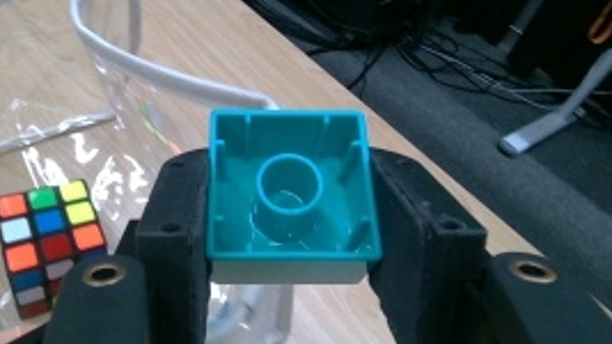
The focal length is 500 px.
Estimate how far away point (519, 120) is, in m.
1.74
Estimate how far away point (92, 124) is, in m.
0.43
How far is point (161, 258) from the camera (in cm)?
7.2
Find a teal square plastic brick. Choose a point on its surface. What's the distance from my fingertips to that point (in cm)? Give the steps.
Where the fingertips would meet: at (284, 182), depth ~ 11.2 cm
Teal square plastic brick: at (294, 232), depth ~ 9.5 cm
Forward = object depth - fingertip depth = 9.5 - 11.2 = -1.7 cm
Right of the fingertips ~ 0.1 cm
Down from the fingertips ~ 0.9 cm
Distance = sqrt(forward**2 + right**2 + down**2) = sqrt((-1.7)**2 + 0.1**2 + 0.9**2) = 1.9 cm
